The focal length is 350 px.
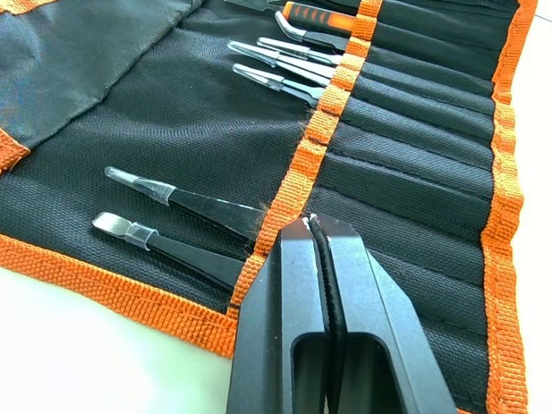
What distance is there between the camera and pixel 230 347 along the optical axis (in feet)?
0.301

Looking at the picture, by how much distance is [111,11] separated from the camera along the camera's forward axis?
6.08 inches

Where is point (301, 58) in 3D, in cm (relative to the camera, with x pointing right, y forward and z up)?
(1.2, 15.4, 6.6)

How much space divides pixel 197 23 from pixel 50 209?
108 millimetres

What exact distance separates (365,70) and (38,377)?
0.158 metres

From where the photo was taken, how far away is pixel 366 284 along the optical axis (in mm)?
66

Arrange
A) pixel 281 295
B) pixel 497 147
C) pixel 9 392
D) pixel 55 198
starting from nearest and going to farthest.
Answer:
1. pixel 281 295
2. pixel 9 392
3. pixel 55 198
4. pixel 497 147

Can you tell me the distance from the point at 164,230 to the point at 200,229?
0.037 ft

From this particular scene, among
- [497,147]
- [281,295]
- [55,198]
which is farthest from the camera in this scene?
[497,147]

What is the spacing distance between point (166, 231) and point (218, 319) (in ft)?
0.107

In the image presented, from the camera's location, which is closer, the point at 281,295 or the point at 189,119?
the point at 281,295

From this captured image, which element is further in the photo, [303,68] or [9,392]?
[303,68]

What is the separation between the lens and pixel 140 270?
101 mm

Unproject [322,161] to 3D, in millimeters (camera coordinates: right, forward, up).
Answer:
(16, 123, 16)

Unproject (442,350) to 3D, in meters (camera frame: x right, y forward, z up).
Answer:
(0.044, 0.092, -0.039)

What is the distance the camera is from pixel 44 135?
11.8 centimetres

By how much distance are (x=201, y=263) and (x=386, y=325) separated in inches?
2.31

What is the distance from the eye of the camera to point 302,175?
0.394 ft

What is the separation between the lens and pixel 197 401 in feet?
0.287

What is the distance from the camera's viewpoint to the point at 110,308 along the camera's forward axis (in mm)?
96

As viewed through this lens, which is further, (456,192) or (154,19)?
(154,19)

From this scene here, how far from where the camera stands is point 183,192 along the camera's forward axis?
0.363 feet
